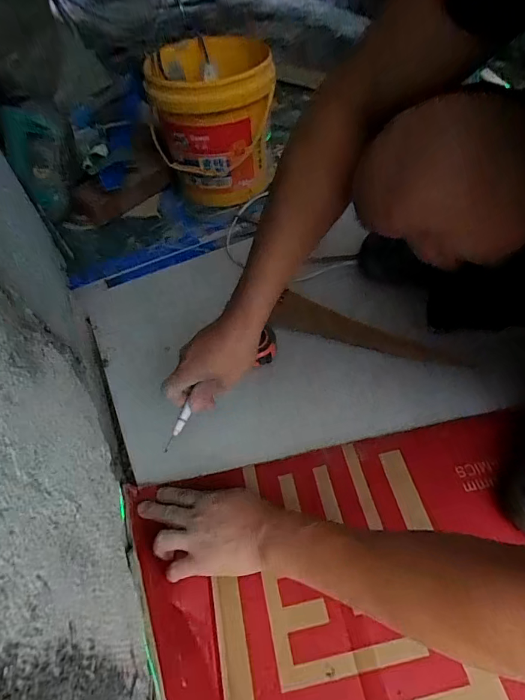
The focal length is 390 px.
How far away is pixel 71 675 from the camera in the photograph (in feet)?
0.635

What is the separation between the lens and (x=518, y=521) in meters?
0.447

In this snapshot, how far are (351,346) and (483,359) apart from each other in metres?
0.184

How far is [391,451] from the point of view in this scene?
0.510 metres

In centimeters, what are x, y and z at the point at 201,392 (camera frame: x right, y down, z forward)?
(-7.2, 5.0, 46.2)

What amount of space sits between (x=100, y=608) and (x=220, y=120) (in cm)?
73.8

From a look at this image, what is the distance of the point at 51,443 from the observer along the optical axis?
0.903ft

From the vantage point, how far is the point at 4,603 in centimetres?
16.7

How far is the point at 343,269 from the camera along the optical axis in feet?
2.326

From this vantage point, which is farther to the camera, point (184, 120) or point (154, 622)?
point (184, 120)

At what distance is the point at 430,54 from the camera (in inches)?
12.50

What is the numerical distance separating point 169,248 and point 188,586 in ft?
1.974

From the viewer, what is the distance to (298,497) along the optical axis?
1.594 ft

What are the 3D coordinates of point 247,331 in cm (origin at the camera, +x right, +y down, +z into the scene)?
(-1.6, -2.0, 42.5)

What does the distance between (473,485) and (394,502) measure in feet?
0.323

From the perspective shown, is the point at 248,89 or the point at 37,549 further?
the point at 248,89

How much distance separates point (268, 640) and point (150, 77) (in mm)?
824

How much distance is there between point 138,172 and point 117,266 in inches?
8.12

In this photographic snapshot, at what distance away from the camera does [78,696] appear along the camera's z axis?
0.633 feet

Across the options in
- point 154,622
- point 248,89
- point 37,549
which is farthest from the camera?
point 248,89

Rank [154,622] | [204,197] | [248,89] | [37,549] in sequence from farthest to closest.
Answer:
[204,197], [248,89], [154,622], [37,549]

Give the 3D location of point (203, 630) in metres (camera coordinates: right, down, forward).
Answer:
(-0.062, 0.296, 0.416)

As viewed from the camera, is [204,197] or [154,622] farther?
[204,197]
